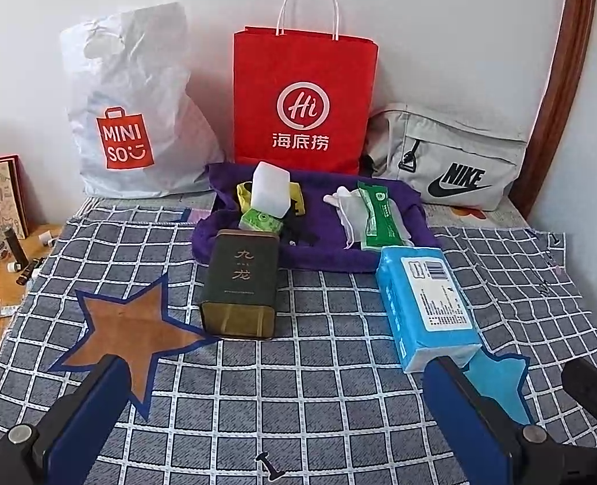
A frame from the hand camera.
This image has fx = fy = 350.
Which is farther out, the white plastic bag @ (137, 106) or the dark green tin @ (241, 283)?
The white plastic bag, I'd say.
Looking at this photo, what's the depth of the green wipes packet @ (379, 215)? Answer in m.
0.524 metres from the camera.
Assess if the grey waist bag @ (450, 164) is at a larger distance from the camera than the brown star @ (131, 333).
Yep
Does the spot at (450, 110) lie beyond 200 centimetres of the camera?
Nope
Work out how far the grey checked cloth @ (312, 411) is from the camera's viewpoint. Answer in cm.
Somewhere near 32.7 centimetres.
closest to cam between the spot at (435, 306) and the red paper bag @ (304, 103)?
The spot at (435, 306).
